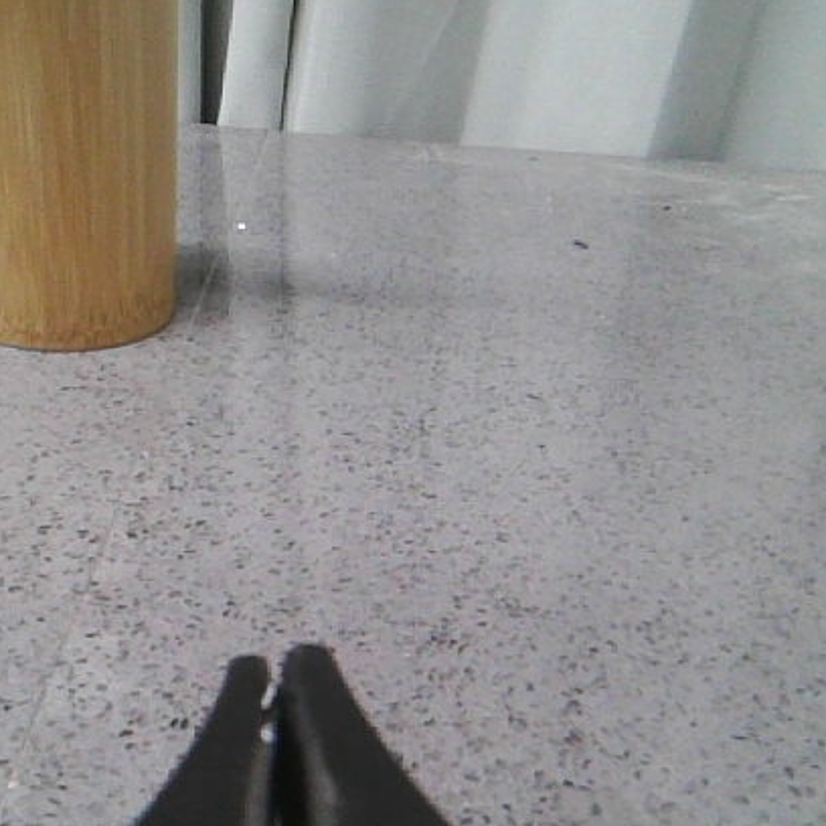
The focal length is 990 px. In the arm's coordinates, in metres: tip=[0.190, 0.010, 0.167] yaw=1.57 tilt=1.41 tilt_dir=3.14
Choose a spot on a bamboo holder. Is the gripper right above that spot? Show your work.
Bamboo holder: pixel (45, 162)
Where the gripper would land: below the image
Offset right in the image ~ -0.075 m
Offset up in the image ~ 0.226 m
Image right, in the arm's axes = (cos(yaw), sin(yaw)) = (cos(1.57), sin(1.57)) = (0.001, 1.000)
Image up, in the arm's axes = (-sin(yaw), cos(yaw)) = (-1.000, 0.001)
Move = offset right * image right + offset up * image up = -0.075 * (0.001, 1.000) + 0.226 * (-1.000, 0.001) = (-0.226, -0.075) m
Target = tip + move = (0.190, 0.010) + (-0.226, -0.075) = (-0.036, -0.065) m
Length of the move = sqrt((-0.226)**2 + (-0.075)**2) = 0.238 m
Lined up (within 0.02 m)? 0.238 >= 0.02, so no
